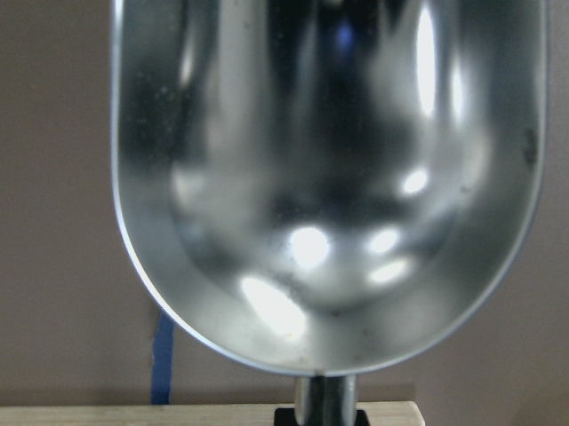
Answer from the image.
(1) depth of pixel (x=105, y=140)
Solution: About 0.165 m from the camera.
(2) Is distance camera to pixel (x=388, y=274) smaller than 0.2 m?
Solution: Yes
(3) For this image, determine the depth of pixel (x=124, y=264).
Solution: That's 0.183 m.
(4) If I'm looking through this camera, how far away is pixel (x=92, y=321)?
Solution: Approximately 0.192 m.
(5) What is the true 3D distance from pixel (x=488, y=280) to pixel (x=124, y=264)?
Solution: Roughly 0.146 m in a straight line.
